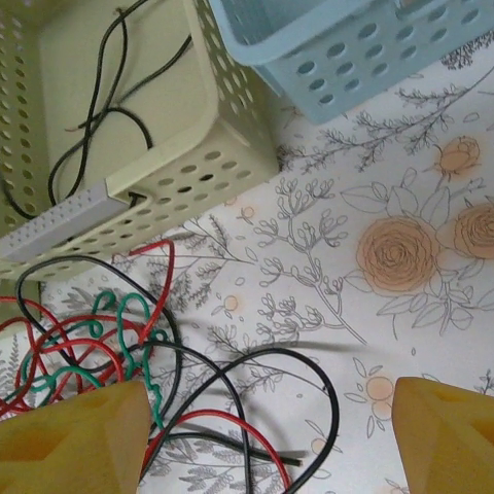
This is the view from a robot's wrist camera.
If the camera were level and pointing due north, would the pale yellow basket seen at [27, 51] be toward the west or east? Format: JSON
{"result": "west"}
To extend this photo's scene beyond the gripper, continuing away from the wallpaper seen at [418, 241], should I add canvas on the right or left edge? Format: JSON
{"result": "left"}
